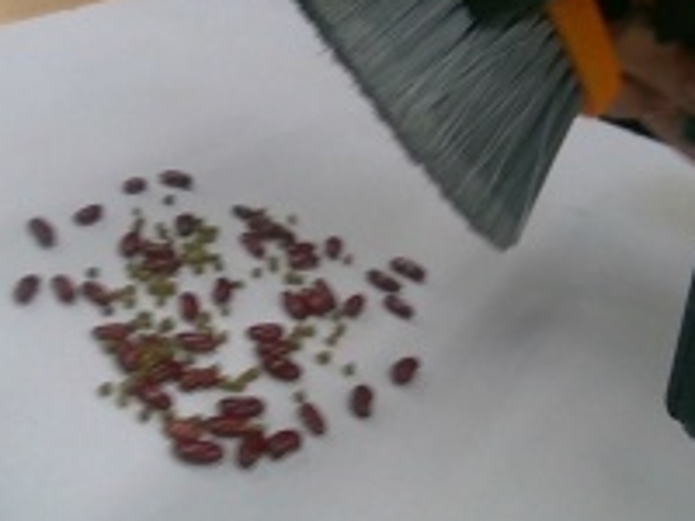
Report the depth value at the beans @ x=196, y=342. (Unit: cm) Roughly is fine. -> 28 centimeters
Is the spot at x=74, y=439 nearer to the point the photo was taken from than the spot at x=641, y=484? (yes/no) -> Yes
The beans @ x=196, y=342 from the spot at x=1, y=203, distance (cm)? Roughly is fine. -> 12 centimeters
Pick the farther one: the spot at x=616, y=237 or the spot at x=474, y=78. -> The spot at x=616, y=237
i need the depth for the spot at x=283, y=428
(Unit: cm) Roughly is fine. -> 26 centimeters
